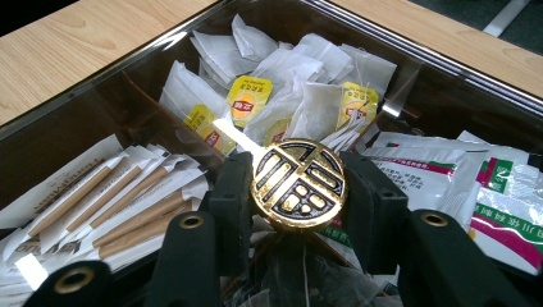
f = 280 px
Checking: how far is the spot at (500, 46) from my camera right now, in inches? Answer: 10.2in
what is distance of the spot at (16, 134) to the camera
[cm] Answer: 12.9cm
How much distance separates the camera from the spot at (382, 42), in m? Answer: 0.171m
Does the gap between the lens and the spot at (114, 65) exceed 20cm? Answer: nope
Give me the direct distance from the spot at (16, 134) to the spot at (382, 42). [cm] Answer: 20.2cm
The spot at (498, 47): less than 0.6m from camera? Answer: yep
